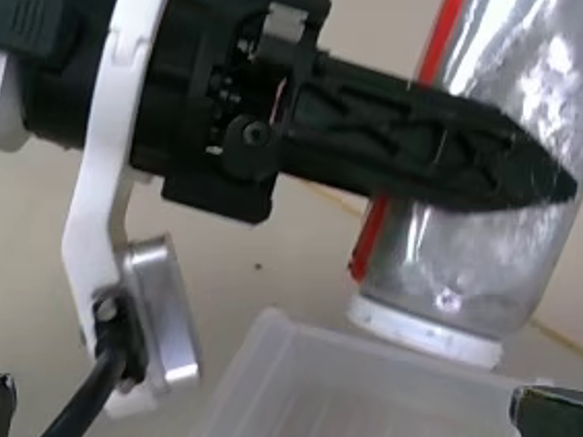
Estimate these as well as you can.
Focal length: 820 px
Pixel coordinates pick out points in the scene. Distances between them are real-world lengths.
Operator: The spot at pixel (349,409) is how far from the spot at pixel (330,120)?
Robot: About 0.156 meters
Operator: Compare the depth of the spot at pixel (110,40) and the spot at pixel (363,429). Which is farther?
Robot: The spot at pixel (363,429)
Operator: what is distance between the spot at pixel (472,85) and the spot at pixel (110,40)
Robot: About 0.090 meters
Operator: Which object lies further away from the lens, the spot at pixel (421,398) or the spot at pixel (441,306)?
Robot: The spot at pixel (421,398)
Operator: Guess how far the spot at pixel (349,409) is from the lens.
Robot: About 0.319 meters
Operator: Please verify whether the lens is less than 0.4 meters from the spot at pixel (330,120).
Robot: Yes
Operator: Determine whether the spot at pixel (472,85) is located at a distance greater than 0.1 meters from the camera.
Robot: Yes
